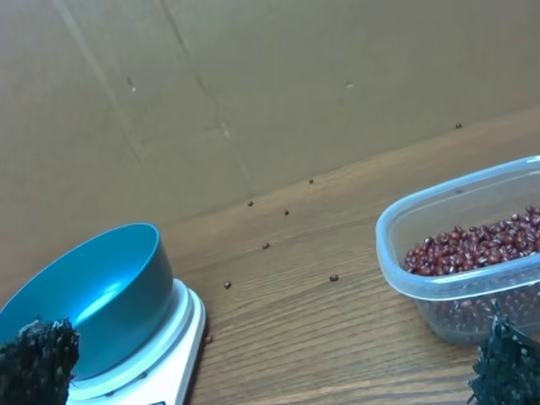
Between the white scale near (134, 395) and the blue bowl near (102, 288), the end-of-arm tool is nearest to the white scale.
